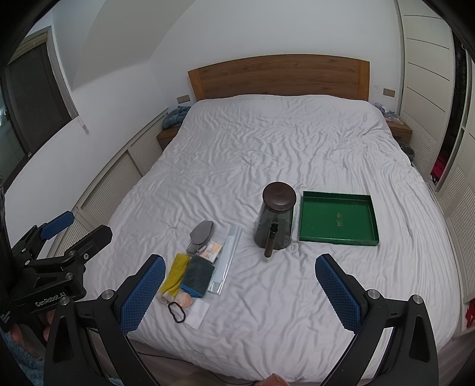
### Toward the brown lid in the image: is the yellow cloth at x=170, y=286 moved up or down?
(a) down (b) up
(b)

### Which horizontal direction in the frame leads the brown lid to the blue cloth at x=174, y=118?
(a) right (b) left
(b)

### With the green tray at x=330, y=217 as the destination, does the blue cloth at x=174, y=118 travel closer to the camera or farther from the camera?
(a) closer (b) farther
(a)

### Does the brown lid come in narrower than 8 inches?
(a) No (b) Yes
(b)

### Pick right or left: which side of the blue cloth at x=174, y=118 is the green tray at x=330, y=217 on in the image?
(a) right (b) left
(a)

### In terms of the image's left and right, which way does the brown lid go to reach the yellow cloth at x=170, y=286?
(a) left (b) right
(a)

